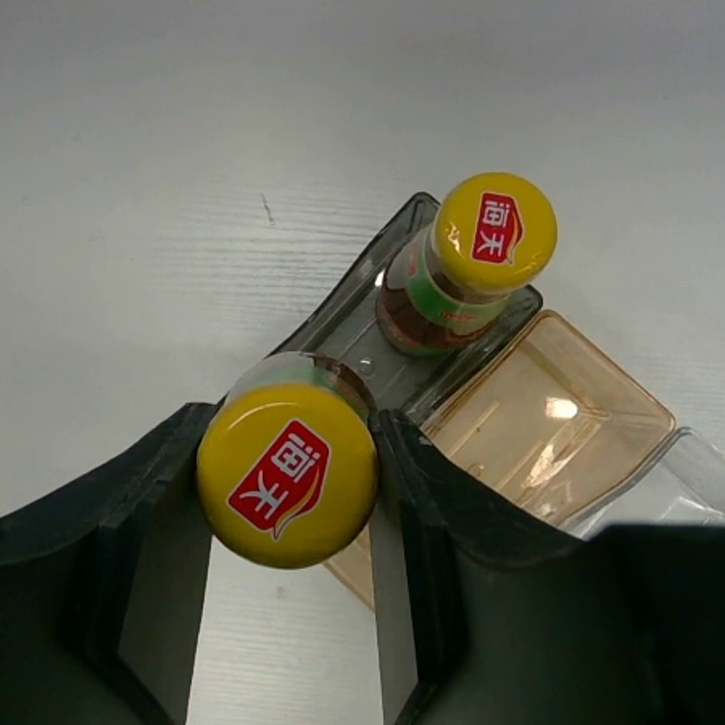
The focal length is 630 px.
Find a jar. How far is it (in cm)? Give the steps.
Pixel: (285, 474)
Edges: (198, 460), (376, 460)
Size in the image = 376 - 198 = 178 px
Actual size ≈ 3.1 cm
Depth = focal length · actual size / size in the image = 630 · 3.1 / 178 = 11.0 cm
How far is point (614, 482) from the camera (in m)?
0.293
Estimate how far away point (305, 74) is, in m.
0.372
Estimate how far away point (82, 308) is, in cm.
37.5
